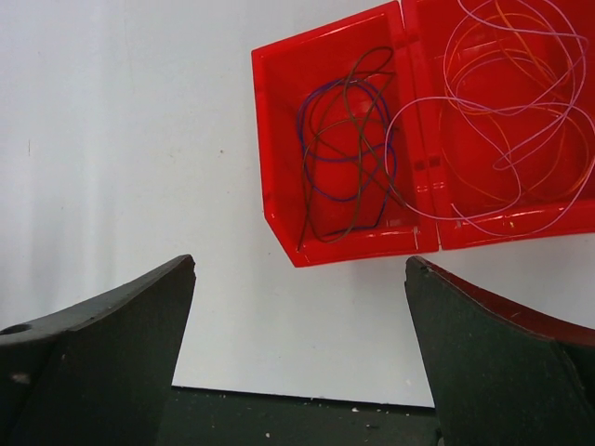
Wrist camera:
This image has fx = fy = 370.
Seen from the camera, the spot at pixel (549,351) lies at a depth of 6.3 cm.
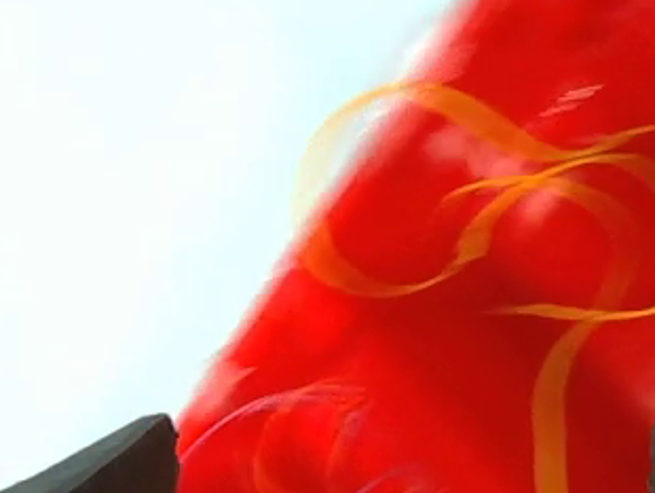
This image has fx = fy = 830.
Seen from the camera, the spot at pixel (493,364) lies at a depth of 26.7 cm.
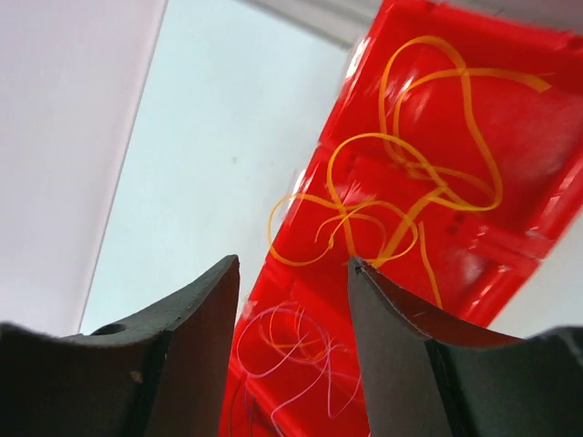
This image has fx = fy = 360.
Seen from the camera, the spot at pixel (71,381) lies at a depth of 4.4 cm.
